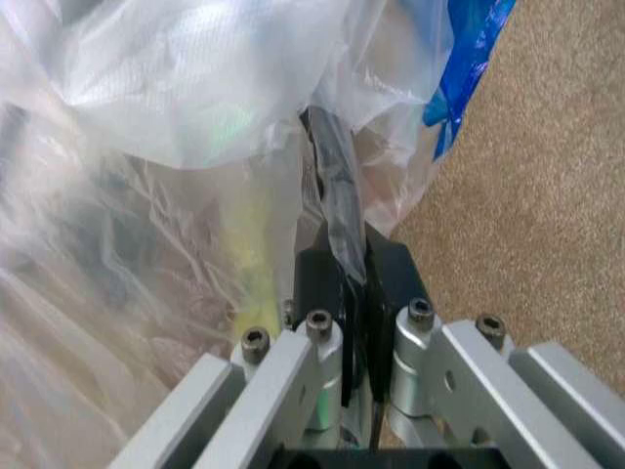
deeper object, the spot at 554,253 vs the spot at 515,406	The spot at 554,253
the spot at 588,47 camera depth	11.8 in
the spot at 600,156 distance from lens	11.1 in
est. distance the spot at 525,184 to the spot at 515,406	12.0 in
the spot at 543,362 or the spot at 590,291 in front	The spot at 543,362
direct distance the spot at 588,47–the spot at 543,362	13.8 in
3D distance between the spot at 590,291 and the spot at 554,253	1.3 in
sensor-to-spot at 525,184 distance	12.0 in
